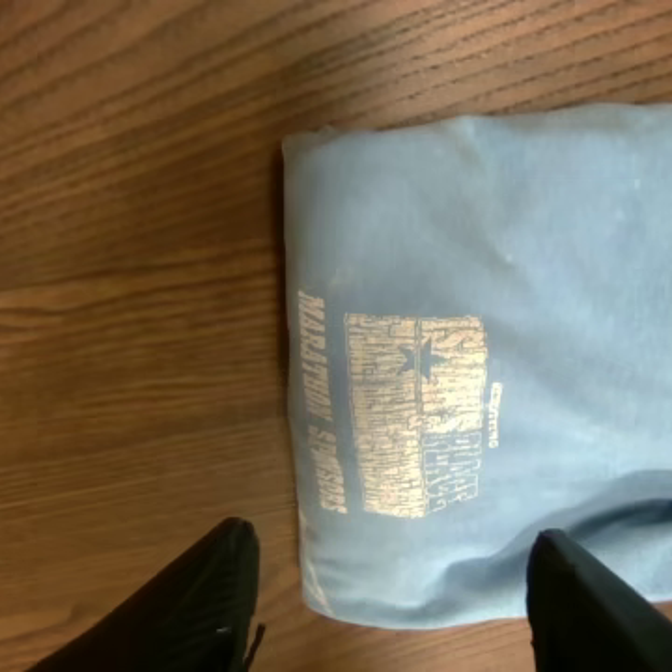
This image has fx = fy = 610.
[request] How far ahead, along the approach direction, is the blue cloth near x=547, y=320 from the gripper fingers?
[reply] Approx. 0.135 m.
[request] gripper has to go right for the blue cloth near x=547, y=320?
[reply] Yes.
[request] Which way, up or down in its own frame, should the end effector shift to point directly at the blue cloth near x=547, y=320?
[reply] Down.
